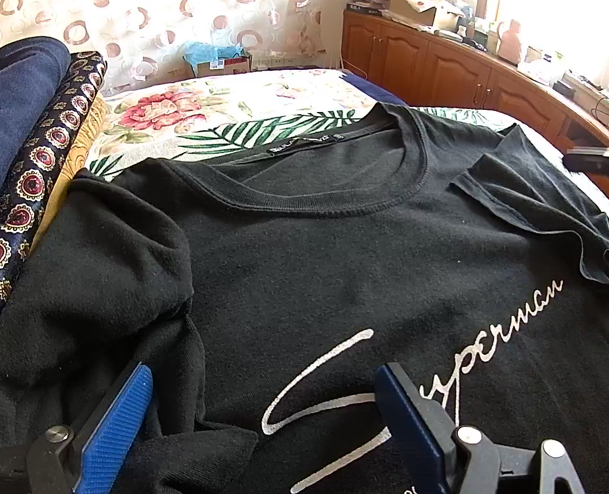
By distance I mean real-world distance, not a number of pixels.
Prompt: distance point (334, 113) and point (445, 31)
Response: 60.5 inches

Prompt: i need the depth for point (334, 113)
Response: 10.7 inches

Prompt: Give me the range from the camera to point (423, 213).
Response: 7.2 inches

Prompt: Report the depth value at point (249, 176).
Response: 7.3 inches

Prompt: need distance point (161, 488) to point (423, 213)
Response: 7.1 inches

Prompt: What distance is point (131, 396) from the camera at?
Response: 3.2 inches

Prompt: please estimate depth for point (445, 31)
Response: 49.6 inches

